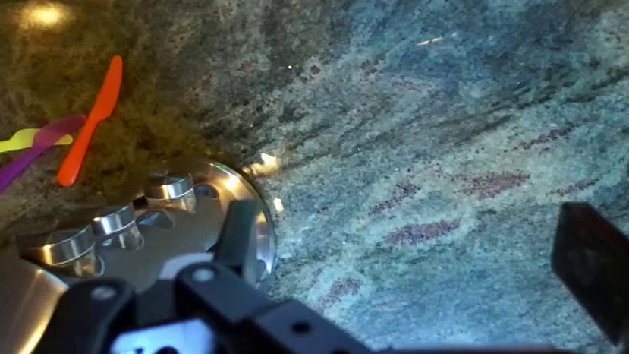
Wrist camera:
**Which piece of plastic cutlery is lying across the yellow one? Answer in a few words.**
The purple one

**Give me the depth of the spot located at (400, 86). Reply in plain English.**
The spot located at (400, 86) has a depth from the camera of 22.9 in.

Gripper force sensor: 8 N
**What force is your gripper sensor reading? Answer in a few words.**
8 N

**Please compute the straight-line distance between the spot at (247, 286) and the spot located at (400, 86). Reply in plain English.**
The 3D distance between the spot at (247, 286) and the spot located at (400, 86) comes to 19.5 in.

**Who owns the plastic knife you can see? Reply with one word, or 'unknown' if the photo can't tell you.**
Unknown

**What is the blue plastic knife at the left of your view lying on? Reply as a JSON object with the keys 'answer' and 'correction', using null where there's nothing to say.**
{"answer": "a speckled stone surface", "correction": "the knife is orange-red, not blue"}

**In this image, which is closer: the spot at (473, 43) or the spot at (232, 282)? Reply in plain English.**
The spot at (473, 43) and the spot at (232, 282) differ in depth, and the closer of them is the spot at (232, 282).

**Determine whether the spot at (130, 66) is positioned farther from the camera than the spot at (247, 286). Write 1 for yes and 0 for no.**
1

